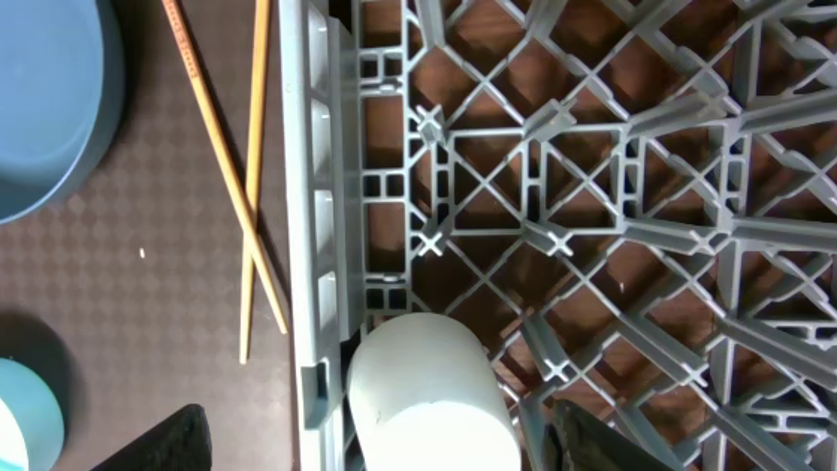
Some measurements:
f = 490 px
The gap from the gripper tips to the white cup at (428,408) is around 89 millimetres.
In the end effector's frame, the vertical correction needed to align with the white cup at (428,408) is 51 millimetres down.
